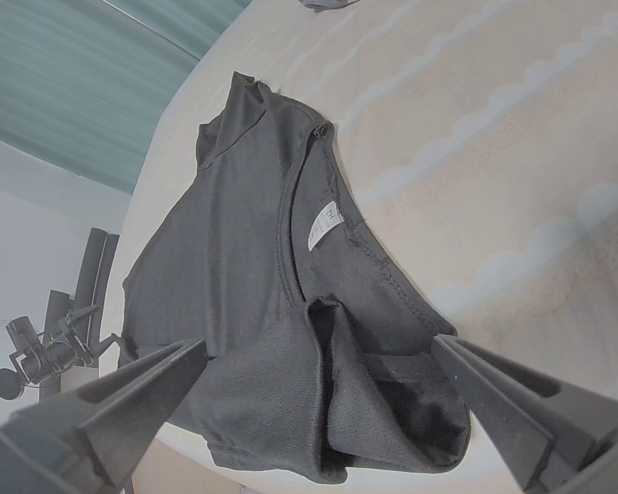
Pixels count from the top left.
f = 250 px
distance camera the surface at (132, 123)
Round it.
155 cm.
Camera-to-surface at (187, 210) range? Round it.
35 cm.
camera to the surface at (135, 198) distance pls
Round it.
85 cm.
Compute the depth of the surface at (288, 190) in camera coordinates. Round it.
20 cm.
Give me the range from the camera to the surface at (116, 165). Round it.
189 cm.
